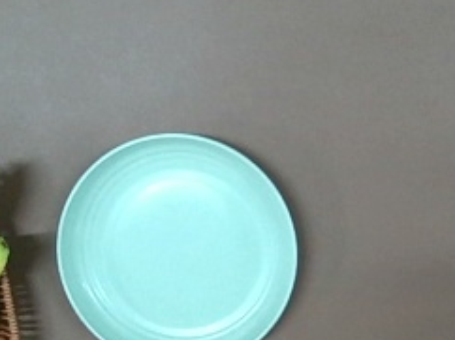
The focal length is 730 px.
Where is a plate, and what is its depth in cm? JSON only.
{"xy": [179, 252], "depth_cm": 62.0}
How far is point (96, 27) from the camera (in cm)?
58.7
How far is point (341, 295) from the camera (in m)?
0.628
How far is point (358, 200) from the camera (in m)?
0.611
